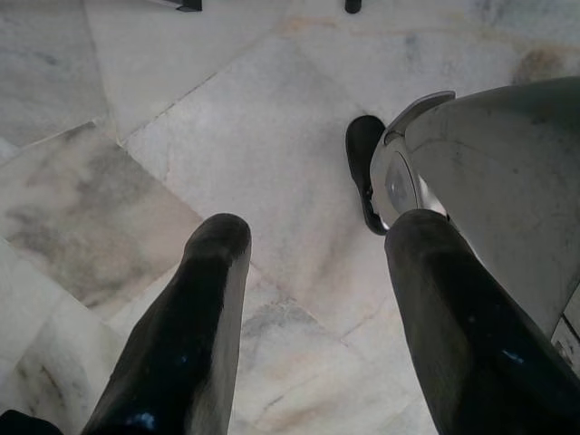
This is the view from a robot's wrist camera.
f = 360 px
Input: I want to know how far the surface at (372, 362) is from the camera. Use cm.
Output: about 66.4cm
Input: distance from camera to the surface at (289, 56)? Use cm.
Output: about 55.8cm
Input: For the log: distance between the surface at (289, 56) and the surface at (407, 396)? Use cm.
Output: about 63.1cm
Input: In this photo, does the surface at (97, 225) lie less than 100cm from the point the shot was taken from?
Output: yes
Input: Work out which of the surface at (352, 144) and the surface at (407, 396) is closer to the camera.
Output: the surface at (352, 144)
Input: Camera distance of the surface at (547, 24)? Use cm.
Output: about 53.3cm
